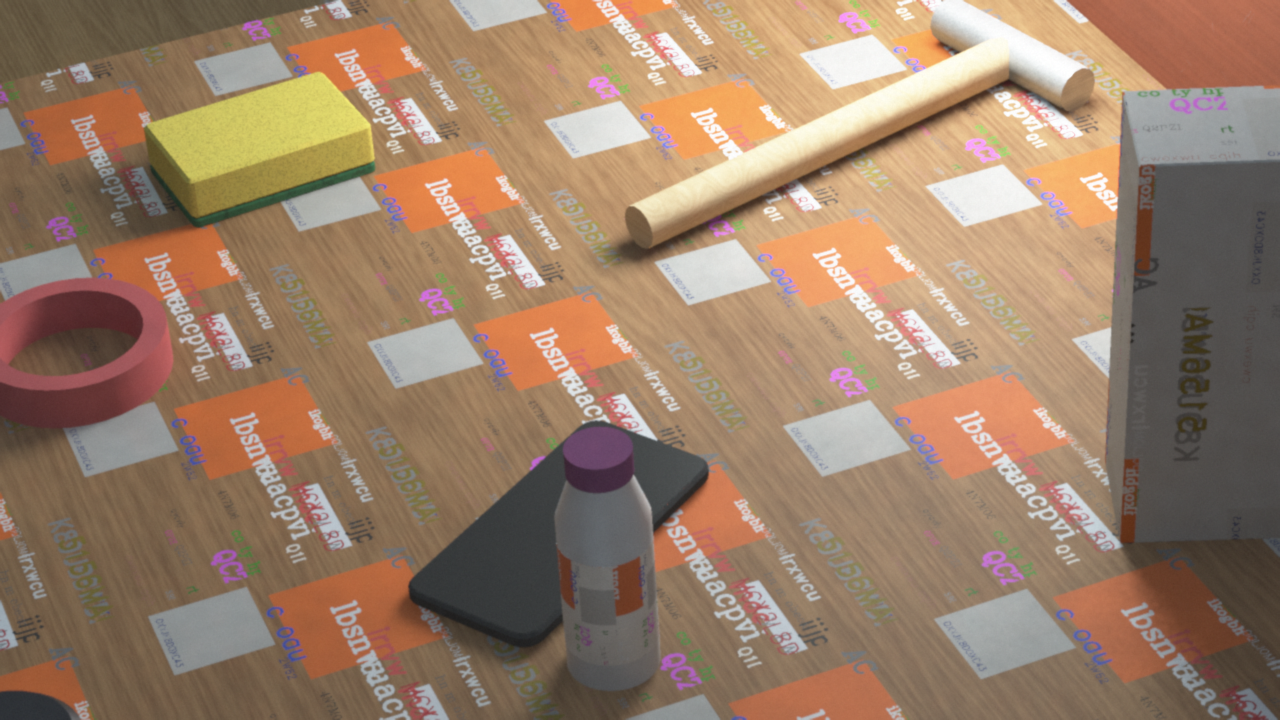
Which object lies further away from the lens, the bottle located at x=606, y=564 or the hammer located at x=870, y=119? the hammer
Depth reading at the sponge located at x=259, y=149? 1.69 metres
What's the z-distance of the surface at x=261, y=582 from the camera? 1.44 metres
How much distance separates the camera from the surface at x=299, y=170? 1.70 metres
